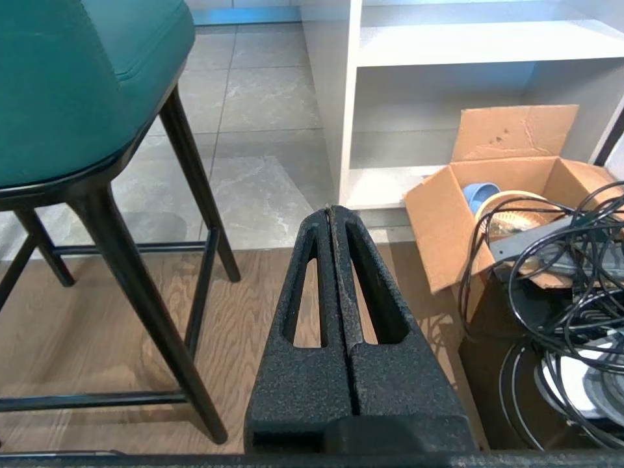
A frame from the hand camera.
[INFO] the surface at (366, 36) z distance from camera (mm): 854
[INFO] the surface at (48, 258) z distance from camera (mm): 883
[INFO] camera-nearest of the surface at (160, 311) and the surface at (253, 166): surface at (160, 311)
